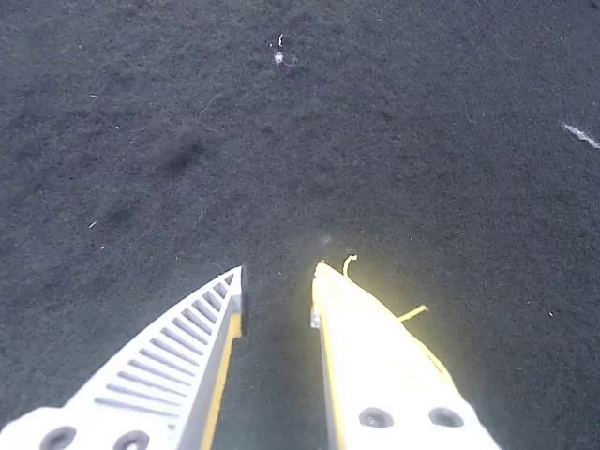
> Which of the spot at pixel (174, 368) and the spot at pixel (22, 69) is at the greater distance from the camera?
spot at pixel (22, 69)
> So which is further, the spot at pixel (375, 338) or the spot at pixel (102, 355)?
spot at pixel (102, 355)
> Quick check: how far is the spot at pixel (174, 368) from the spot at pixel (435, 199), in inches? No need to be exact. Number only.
6
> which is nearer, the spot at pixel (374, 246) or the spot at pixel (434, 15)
spot at pixel (374, 246)
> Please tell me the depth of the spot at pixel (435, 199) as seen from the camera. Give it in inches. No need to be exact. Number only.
8
